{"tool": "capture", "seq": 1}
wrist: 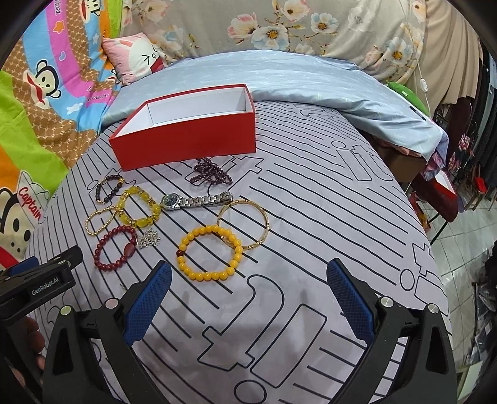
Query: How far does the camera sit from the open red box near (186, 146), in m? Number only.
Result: 0.257
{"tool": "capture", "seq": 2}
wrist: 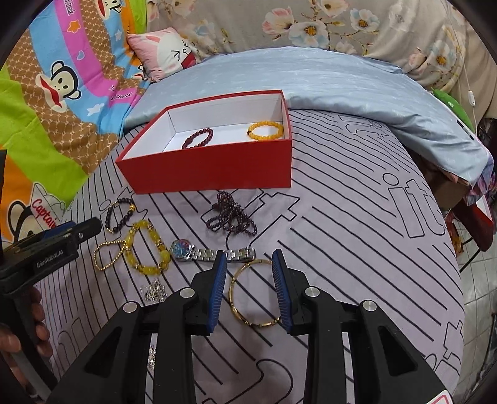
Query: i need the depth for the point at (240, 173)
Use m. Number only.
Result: 0.213
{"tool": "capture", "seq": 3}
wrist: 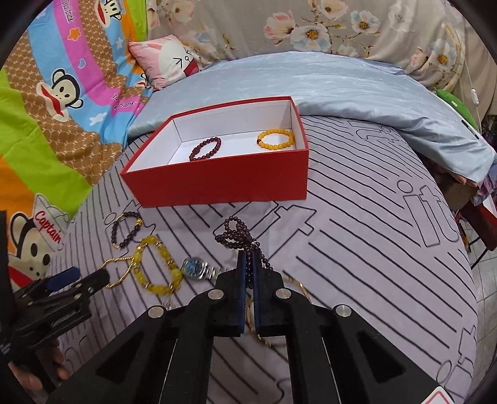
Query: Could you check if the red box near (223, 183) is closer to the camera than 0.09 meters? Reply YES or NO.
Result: NO
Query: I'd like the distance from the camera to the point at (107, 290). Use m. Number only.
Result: 0.174
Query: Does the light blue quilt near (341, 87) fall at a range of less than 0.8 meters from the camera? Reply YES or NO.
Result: YES
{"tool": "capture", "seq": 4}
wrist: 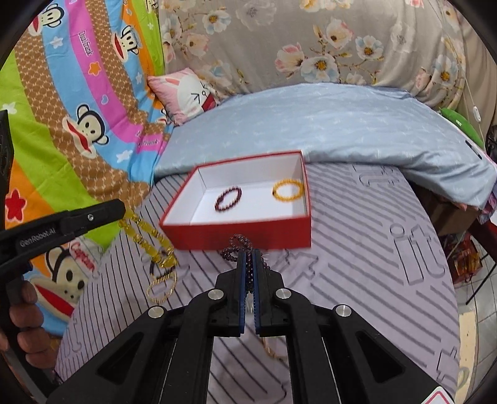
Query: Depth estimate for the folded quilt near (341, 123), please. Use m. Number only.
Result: 0.496
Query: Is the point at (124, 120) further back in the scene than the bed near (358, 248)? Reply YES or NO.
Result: YES
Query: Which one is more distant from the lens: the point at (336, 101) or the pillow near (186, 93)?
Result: pillow near (186, 93)
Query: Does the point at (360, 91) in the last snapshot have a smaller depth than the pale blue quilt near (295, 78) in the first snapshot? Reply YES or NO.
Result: NO
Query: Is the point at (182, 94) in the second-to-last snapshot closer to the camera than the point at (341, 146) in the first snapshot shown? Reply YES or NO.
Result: NO
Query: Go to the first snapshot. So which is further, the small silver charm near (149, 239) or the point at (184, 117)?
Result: point at (184, 117)
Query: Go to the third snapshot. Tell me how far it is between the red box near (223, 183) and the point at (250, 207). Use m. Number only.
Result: 0.041
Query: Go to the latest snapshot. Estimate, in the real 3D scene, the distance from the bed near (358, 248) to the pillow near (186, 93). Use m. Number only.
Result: 1.049
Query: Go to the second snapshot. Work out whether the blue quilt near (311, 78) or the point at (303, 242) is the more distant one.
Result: blue quilt near (311, 78)
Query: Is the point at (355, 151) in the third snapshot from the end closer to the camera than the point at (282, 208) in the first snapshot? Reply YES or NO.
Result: NO
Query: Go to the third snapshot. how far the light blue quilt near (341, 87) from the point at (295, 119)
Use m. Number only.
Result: 0.314
